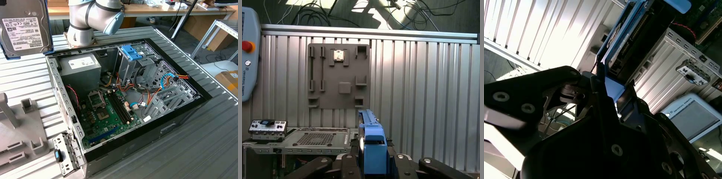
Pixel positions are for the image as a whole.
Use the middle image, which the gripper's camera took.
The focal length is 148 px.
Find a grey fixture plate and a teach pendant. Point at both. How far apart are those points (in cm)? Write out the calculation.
Grey fixture plate: at (339, 76), depth ≈ 49.5 cm
Teach pendant: at (247, 56), depth ≈ 45.5 cm
Difference across the image ≈ 28.8 cm
Depth difference = 49.5 − 45.5 = 4.0 cm
Distance = √(difference across the image² + depth difference²) = √(28.8² + 4.0²) = 29.1 cm
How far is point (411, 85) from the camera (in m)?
0.51
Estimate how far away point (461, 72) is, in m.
0.52
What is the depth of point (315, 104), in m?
0.47
